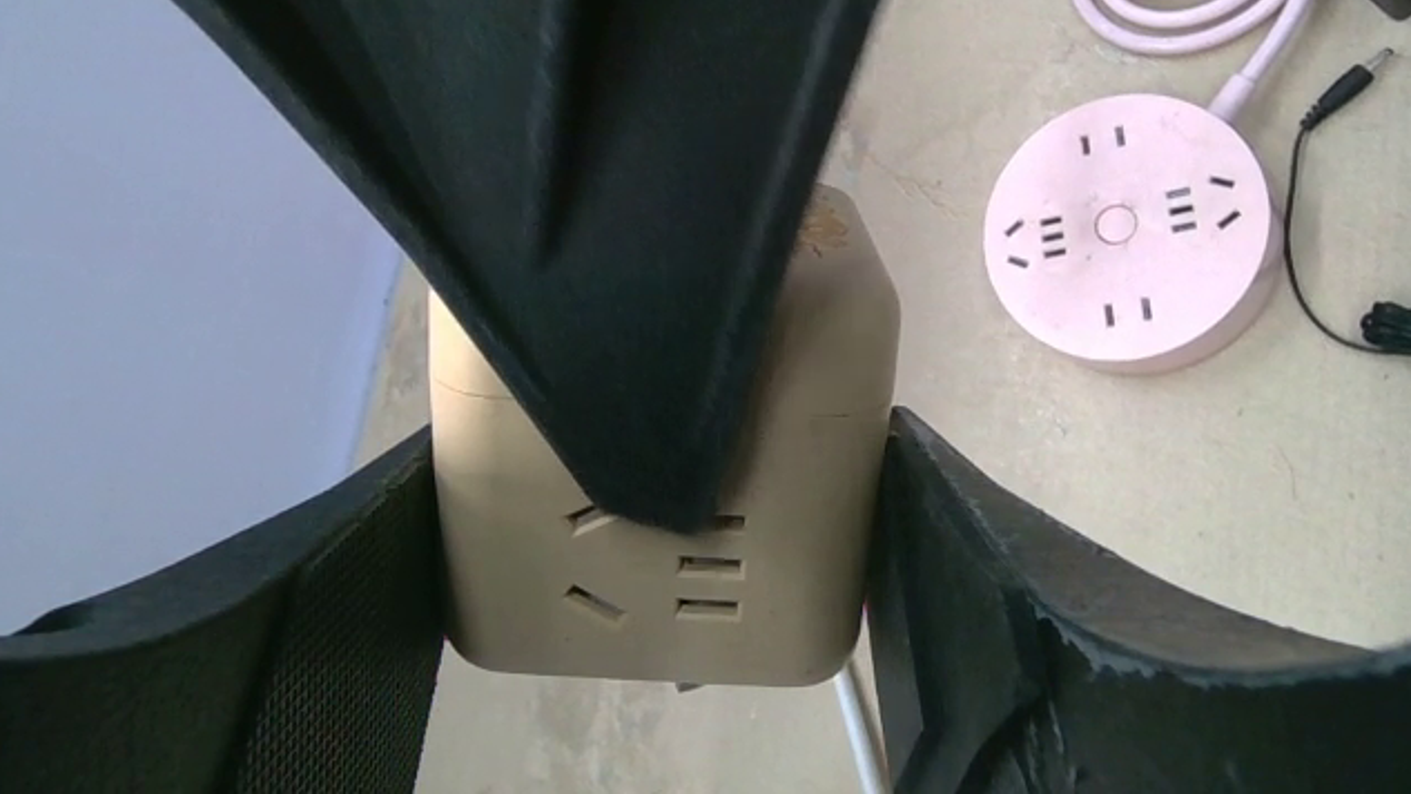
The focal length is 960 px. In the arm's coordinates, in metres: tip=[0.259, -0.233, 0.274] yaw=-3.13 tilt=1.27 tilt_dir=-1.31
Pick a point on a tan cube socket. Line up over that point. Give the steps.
Tan cube socket: at (607, 598)
Where the gripper would land: (1157, 527)
Offset right in the picture ~ 0.009 m (measured parallel to the ground, though from here the point appears left of the landing spot)
Offset up in the picture ~ -0.025 m
Picture right, in the arm's axes = (cos(yaw), sin(yaw)) = (cos(-3.13), sin(-3.13)) = (-1.000, -0.012)
Picture up, in the arm's axes = (-sin(yaw), cos(yaw)) = (0.012, -1.000)
Move = offset right * picture right + offset up * picture up = 0.009 * (-1.000, -0.012) + (-0.025) * (0.012, -1.000) = (-0.009, 0.025) m
Target = tip + move = (0.259, -0.233) + (-0.009, 0.025) = (0.250, -0.208) m
Distance to move = sqrt((-0.009)**2 + 0.025**2) = 0.027 m
Lined up already (within 0.02 m)? 0.027 >= 0.02, so no
